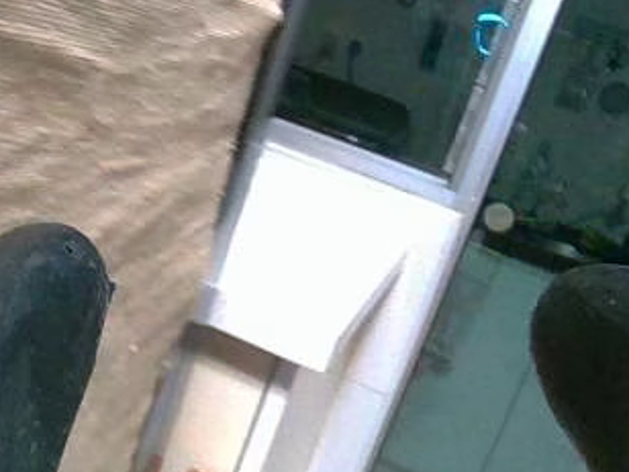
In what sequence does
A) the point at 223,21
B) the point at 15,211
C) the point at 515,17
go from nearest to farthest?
the point at 15,211
the point at 223,21
the point at 515,17

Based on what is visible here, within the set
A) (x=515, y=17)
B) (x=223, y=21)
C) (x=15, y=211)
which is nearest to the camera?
(x=15, y=211)

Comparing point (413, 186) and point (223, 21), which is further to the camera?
point (413, 186)

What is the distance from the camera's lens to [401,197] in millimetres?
1010

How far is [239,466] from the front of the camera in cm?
70.9

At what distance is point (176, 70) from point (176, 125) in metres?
0.028

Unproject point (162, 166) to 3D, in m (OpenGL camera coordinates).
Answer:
(-0.065, 0.028, -0.345)

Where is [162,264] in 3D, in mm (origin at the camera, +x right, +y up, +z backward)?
(-73, -14, -388)

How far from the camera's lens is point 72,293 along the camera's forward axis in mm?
92

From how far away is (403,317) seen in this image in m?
1.037

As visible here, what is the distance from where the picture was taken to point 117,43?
26.8 centimetres

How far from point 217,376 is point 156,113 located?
1.308 ft

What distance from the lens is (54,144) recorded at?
0.254 metres

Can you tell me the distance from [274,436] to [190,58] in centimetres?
44.9

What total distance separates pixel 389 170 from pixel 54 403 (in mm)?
936

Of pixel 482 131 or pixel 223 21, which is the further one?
pixel 482 131

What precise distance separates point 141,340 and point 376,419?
27.78 inches

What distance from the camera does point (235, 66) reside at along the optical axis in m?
0.389

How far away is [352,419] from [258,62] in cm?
71.8

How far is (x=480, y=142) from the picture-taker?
3.307 ft

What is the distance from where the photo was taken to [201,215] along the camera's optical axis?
425 mm

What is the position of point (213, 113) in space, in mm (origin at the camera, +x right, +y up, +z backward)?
(-48, 56, -385)
